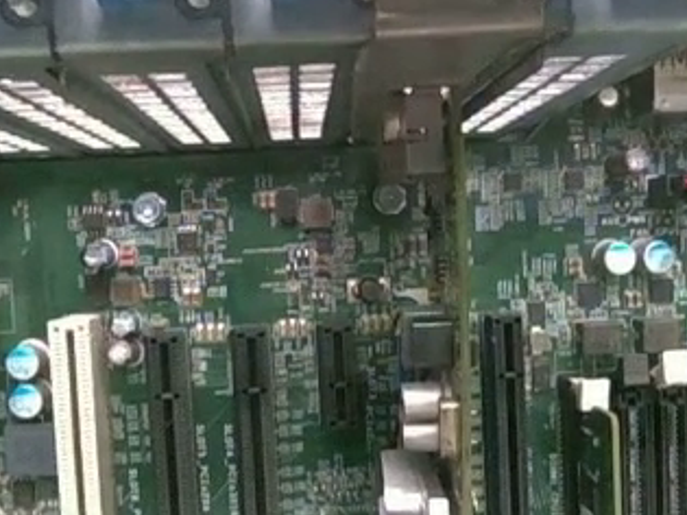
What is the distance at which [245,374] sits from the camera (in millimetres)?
210

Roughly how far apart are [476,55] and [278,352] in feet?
0.37

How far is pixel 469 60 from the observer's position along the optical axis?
0.395ft

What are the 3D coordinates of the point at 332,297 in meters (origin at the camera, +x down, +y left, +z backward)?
(0.010, 0.003, -0.213)

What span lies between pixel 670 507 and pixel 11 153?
182 mm

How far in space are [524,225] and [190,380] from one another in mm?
91

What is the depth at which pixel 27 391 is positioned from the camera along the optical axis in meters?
0.20

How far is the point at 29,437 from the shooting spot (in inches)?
8.08

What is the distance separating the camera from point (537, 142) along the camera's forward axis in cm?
21.5

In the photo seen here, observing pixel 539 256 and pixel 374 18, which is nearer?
pixel 374 18

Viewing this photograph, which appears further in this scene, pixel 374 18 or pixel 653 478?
pixel 653 478

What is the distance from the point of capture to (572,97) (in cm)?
15.8

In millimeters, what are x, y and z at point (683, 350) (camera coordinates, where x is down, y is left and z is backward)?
(24, -87, -216)

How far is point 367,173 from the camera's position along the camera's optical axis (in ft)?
0.70

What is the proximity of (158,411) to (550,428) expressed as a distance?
0.10 metres

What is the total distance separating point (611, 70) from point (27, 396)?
149mm

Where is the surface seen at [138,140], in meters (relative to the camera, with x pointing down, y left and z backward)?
(-0.025, 0.043, -0.184)

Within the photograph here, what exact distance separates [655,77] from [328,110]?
87 mm

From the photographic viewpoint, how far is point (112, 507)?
0.21m

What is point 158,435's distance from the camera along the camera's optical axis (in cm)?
21.0
